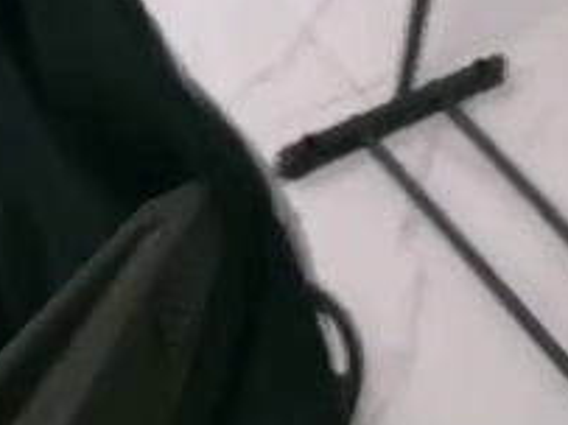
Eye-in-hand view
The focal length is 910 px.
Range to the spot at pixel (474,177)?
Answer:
1.28m
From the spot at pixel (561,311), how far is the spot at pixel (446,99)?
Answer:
0.37m
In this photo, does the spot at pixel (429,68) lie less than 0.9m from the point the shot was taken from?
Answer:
No
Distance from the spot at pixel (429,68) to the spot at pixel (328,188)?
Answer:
0.29m
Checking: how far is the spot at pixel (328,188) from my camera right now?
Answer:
1.26m
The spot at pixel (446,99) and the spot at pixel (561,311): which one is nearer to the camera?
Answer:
The spot at pixel (561,311)
